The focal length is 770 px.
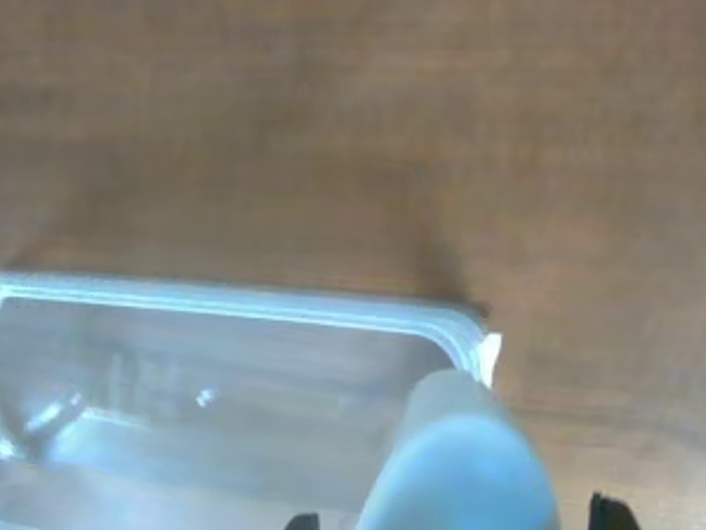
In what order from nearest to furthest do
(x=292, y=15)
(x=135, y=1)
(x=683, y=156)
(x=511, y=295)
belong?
(x=683, y=156) < (x=511, y=295) < (x=292, y=15) < (x=135, y=1)

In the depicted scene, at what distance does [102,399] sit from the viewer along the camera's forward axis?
44.1 centimetres

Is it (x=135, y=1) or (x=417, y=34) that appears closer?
(x=417, y=34)

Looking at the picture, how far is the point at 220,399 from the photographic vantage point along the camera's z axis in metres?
0.417

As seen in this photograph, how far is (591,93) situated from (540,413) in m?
0.154

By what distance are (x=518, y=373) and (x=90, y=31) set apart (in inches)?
11.49

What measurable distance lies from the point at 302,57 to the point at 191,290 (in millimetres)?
136

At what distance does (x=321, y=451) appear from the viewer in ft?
1.318

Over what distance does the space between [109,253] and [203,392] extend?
0.093 meters

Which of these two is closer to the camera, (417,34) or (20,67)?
(417,34)

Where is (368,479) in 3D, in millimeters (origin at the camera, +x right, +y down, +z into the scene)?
(9, 111, 395)

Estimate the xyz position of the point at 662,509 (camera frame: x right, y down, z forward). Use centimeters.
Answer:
(14.7, 11.6, 35.0)

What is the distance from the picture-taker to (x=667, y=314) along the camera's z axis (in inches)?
13.51

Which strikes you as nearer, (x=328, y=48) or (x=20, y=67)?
(x=328, y=48)

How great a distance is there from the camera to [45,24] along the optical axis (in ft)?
1.427

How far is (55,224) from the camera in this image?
442mm

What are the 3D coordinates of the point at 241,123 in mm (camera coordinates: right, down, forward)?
(-57, -73, 402)

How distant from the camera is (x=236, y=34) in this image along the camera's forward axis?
0.400m

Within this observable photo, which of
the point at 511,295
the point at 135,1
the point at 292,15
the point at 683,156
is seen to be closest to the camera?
the point at 683,156

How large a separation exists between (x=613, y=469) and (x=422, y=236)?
0.476 ft

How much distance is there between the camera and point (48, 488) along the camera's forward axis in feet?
1.501

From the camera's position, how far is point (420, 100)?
1.221 feet

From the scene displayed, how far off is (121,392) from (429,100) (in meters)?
0.234
